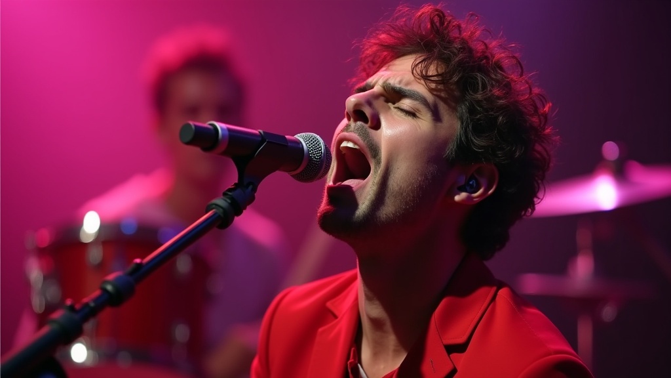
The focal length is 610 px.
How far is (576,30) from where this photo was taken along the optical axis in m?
3.74

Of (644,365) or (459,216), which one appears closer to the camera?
(459,216)

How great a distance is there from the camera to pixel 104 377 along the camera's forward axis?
9.21 ft

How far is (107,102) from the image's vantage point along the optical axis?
14.8 ft

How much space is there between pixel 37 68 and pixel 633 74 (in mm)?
4145

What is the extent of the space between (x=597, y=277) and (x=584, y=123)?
3.25 feet

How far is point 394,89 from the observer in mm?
2033

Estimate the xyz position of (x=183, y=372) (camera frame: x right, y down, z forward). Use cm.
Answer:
(-69, 83, 276)

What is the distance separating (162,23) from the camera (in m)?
4.46

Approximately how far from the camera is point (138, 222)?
9.52ft

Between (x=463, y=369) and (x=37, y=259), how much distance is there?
7.63ft

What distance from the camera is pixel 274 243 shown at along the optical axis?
4328mm

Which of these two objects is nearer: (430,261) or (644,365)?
(430,261)

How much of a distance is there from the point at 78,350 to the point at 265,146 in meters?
1.83

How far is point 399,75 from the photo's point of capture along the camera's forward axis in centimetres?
209

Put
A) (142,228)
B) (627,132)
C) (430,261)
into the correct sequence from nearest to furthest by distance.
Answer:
(430,261) < (142,228) < (627,132)

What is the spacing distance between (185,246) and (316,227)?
2923 millimetres

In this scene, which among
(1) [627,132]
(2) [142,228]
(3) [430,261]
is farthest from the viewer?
(1) [627,132]

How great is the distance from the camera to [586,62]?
3734 mm

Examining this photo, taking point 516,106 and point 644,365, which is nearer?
point 516,106

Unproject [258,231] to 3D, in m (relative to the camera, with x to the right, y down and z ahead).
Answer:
(-0.55, 0.31, 4.36)

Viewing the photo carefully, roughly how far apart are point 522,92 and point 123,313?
2.01 m

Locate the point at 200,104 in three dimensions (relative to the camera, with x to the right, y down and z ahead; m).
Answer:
(-0.92, -0.58, 4.18)
